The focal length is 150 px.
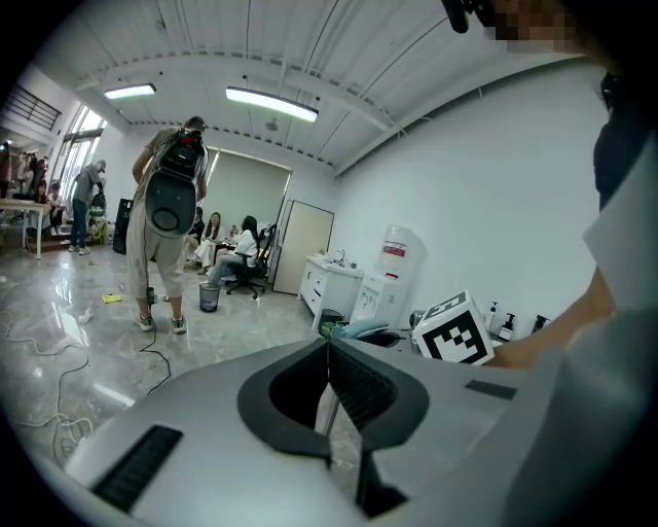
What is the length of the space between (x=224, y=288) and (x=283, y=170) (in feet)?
9.515

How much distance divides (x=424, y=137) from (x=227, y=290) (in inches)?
131.49

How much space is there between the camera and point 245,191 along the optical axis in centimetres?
306.7

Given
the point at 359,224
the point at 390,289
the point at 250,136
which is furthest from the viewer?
the point at 250,136

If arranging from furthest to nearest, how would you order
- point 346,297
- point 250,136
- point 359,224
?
point 250,136 → point 359,224 → point 346,297

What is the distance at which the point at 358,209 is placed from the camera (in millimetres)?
2461

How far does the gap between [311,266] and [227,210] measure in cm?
234.4

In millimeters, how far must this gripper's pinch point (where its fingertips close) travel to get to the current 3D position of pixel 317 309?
1863

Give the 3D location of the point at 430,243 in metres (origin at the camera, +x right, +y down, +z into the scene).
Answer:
(0.878, -0.167, 1.203)

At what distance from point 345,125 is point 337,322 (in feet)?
9.594

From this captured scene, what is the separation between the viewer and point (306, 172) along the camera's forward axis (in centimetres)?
338.7

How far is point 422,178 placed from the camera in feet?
4.499

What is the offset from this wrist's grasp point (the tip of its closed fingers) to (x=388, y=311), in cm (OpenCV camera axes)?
(50.1, 36.4, 114.3)

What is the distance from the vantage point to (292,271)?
301.2 centimetres

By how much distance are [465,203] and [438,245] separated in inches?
15.98

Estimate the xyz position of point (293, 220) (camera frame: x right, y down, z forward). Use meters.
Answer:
(-0.709, -0.848, 3.047)

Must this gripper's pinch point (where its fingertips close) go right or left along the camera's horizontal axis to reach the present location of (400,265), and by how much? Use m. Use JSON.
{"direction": "right", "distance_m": 0.606}

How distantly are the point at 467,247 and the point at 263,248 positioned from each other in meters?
2.632

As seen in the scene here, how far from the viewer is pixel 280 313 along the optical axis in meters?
2.059

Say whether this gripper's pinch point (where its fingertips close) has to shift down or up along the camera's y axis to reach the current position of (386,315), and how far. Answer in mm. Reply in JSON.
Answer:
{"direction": "down", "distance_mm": 400}

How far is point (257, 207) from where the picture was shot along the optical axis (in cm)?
321.9

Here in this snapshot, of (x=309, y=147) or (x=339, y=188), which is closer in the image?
(x=309, y=147)

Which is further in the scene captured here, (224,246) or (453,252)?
(224,246)

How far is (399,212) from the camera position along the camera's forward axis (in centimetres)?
161.0

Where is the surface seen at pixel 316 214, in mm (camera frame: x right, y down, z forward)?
(-265, -1023, 3220)

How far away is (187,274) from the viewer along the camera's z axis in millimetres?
2249
